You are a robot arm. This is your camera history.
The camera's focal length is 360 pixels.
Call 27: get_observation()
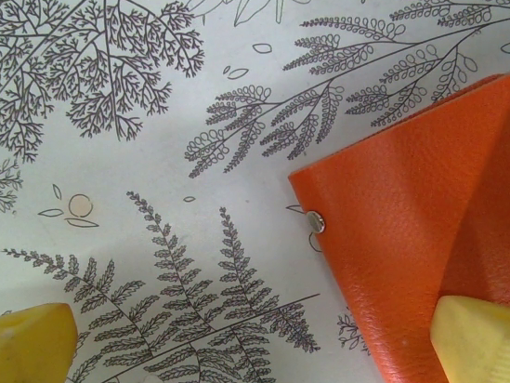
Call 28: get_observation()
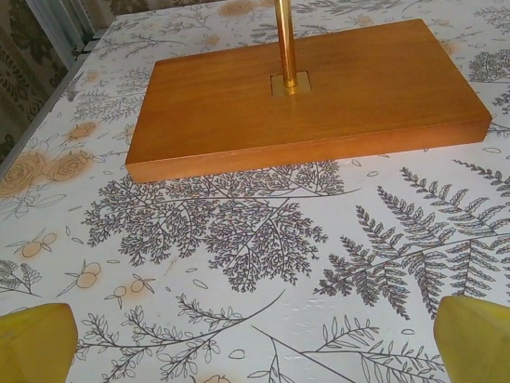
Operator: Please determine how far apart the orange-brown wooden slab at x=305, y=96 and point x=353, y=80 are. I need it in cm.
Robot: approximately 3.4 centimeters
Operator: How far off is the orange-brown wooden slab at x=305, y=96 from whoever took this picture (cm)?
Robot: approximately 23.3 centimeters
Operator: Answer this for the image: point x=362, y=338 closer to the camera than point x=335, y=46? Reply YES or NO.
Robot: YES
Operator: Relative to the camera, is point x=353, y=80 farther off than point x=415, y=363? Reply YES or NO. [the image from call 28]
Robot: YES
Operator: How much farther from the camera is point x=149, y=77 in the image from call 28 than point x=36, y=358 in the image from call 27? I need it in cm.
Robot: 23.7 centimeters
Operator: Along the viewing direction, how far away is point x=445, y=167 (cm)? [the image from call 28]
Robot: approximately 20.2 centimeters
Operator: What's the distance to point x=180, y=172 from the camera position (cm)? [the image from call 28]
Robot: approximately 22.4 centimeters
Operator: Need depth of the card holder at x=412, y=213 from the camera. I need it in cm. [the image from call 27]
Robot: approximately 9.1 centimeters
